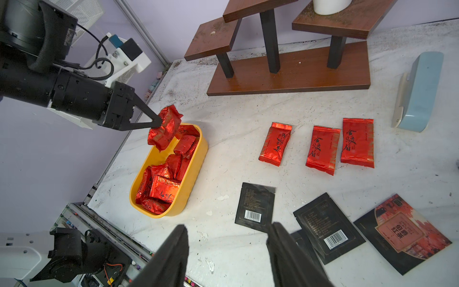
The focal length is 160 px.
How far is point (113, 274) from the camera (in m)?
0.404
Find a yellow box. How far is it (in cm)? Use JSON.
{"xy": [185, 187], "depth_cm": 40.4}
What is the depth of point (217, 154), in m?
0.468
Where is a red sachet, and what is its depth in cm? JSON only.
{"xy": [357, 128], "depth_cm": 35.0}
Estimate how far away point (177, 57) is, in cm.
82.8
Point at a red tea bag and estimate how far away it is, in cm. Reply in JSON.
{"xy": [278, 136], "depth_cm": 40.5}
